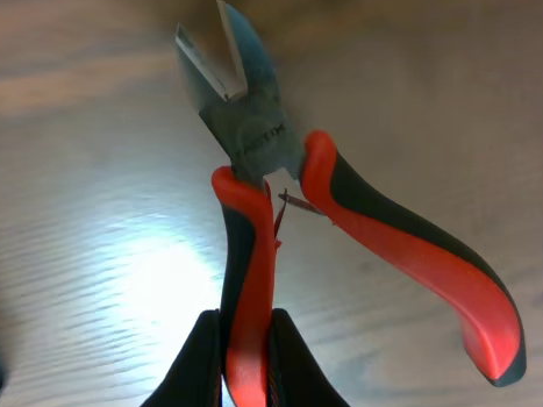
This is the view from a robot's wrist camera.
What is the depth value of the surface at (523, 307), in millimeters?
243 millimeters.
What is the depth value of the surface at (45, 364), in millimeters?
204 millimeters.
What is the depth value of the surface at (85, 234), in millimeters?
182 millimeters.
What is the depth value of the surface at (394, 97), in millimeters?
185 millimeters.
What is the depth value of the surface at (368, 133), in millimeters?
189 millimeters.
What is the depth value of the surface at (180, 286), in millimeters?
200 millimeters.
